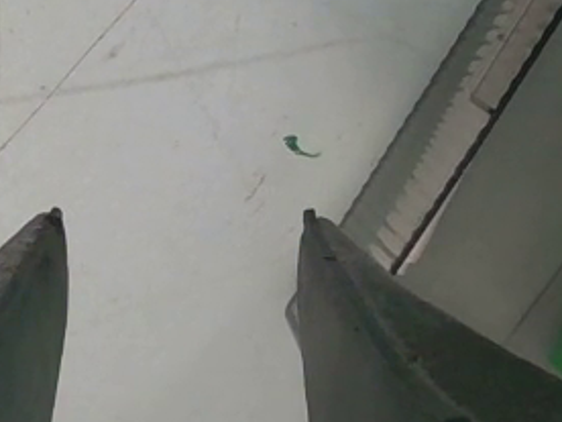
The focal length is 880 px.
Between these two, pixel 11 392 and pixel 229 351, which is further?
pixel 229 351

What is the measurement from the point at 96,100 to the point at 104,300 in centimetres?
6.4

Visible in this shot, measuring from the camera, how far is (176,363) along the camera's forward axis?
290mm

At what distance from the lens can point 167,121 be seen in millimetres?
268

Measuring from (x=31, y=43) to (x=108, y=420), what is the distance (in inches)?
4.93

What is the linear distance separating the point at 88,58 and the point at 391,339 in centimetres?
18.9

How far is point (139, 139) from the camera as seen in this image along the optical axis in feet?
0.880

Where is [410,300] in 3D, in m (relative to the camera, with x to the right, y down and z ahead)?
(0.015, 0.010, 0.109)

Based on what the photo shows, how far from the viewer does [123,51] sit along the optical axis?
0.854ft

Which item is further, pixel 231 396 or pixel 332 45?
pixel 231 396

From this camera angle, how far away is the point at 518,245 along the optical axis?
0.972 feet

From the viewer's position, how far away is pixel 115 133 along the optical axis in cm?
26.6

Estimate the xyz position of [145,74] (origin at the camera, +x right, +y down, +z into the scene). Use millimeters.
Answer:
(-42, -42, 263)

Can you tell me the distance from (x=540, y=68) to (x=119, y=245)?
14.4 cm

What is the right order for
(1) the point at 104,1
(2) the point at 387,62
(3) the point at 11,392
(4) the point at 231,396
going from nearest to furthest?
(3) the point at 11,392 → (1) the point at 104,1 → (2) the point at 387,62 → (4) the point at 231,396

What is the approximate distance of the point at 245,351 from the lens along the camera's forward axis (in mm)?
293

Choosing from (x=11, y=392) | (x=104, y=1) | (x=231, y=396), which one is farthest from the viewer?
(x=231, y=396)

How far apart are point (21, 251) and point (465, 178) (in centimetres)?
19.3

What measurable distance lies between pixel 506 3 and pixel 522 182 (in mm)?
63

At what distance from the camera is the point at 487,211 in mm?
292

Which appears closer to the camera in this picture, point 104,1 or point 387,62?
point 104,1

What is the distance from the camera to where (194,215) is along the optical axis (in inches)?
10.93

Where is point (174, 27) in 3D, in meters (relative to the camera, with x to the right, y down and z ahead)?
(-0.033, -0.056, 0.261)
